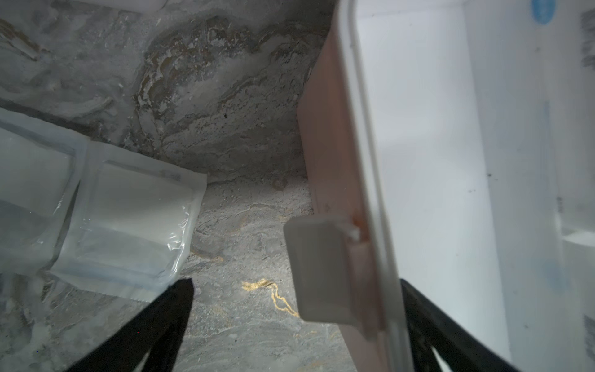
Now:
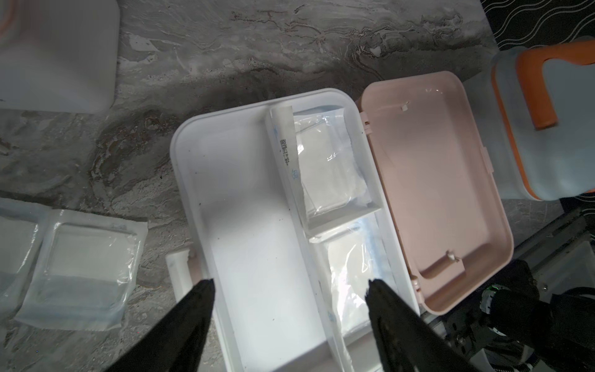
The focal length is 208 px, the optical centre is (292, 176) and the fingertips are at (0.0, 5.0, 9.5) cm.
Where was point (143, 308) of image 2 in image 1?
[196, 282]
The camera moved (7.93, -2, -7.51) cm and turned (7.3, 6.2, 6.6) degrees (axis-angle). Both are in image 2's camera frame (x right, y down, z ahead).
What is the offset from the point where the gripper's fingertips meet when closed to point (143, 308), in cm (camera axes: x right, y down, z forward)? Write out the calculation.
Match in image 1: (196, 282)
Lens distortion: small
Corrected for the turn = (196, 282) rotated by (-7.3, -6.2, -6.6) degrees = (174, 339)
Disparity in x = 174 − 143 = 31 px
Pixels from centre = 174 − 292 = -118 px
Depth = (focal length × move right − pixels from centre × move ahead) ÷ disparity = (208 × 7.93 − (-118) × (-7.51)) ÷ 31 = (1649.44 − 886.18) ÷ 31 = 763.26 ÷ 31 = 24.6 cm
Right of the camera ≈ -17.7 cm
Down from the camera ≈ 14.7 cm
From the fingertips = (right, down, depth) − fingertips = (-17.7, 14.7, 24.6) − (0.0, 5.0, 9.5) = (-17.7, 9.7, 15.1) cm
Would the fingertips close on that exact spot? no
